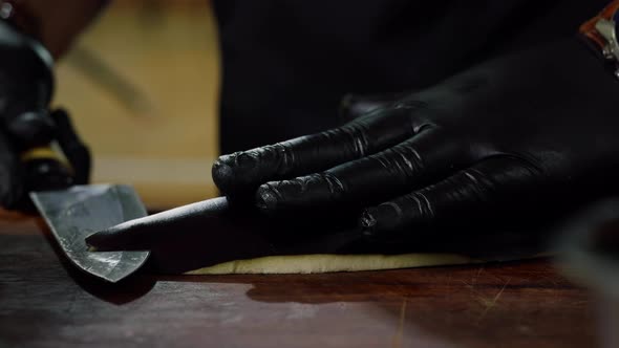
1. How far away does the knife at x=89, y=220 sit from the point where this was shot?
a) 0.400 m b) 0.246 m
a)
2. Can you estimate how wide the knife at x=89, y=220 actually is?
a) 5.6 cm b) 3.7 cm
b)
